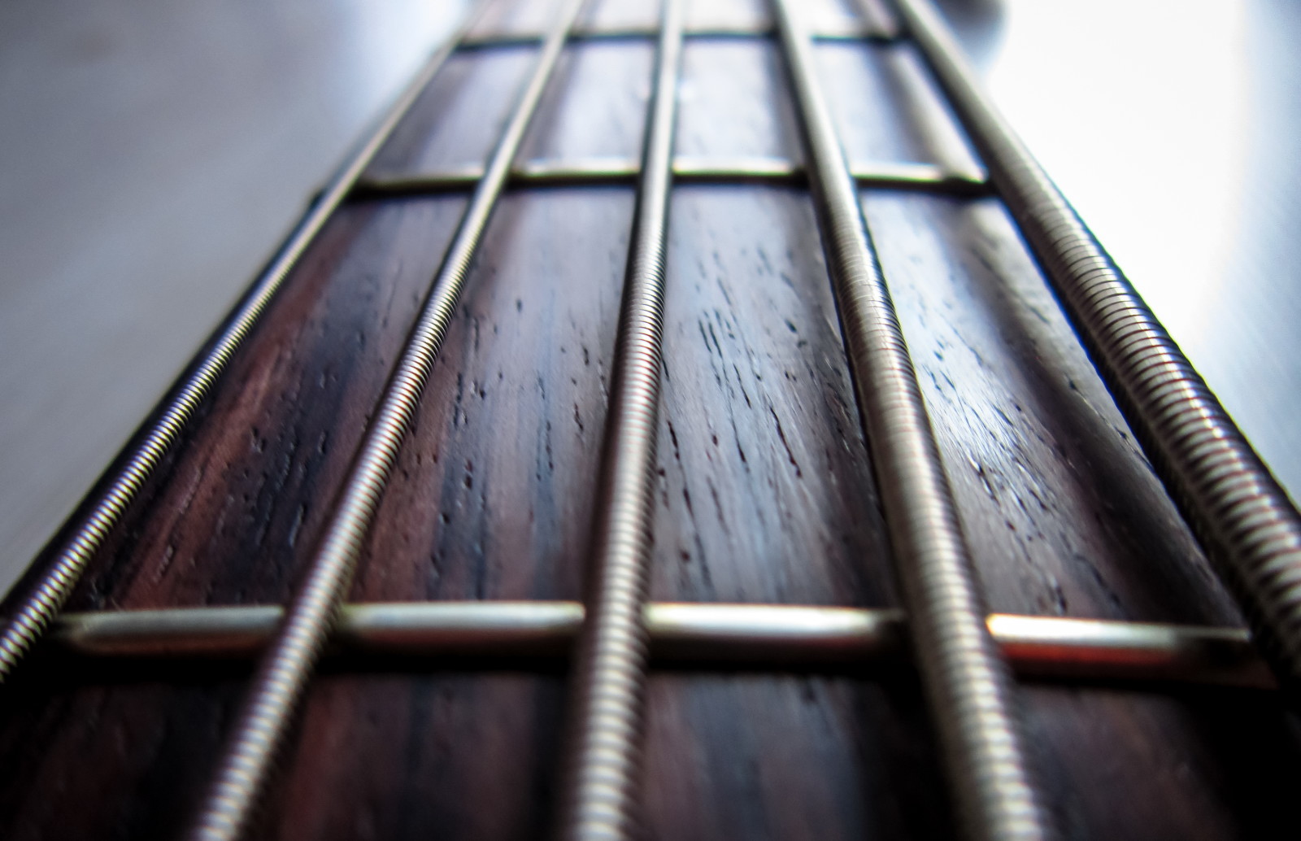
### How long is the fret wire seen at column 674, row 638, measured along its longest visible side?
Roughly 2.2 in

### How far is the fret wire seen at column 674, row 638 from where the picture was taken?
Roughly 1.6 in

